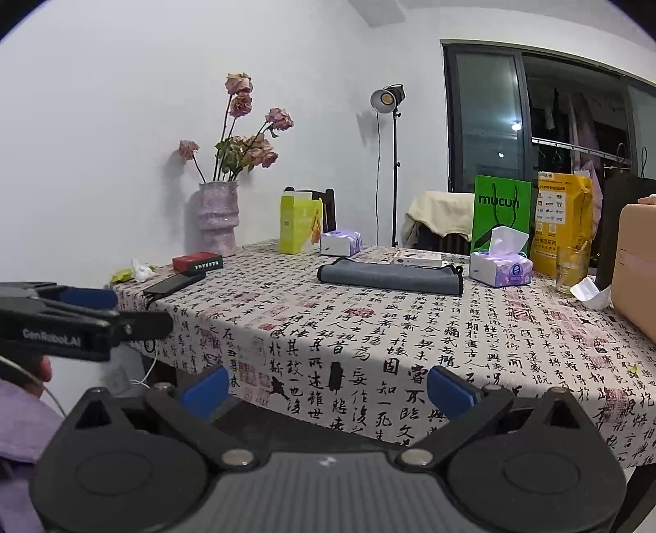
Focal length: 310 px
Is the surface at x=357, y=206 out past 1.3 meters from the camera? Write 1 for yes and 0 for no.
1
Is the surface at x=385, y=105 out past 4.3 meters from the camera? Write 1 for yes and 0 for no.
0
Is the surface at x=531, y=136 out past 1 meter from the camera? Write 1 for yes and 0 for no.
1
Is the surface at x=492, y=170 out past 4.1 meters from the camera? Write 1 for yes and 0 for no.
0
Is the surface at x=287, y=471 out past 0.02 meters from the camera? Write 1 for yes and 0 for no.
1
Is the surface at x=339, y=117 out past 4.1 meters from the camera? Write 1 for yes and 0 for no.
0
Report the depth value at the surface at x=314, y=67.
The depth is 1.32 meters.
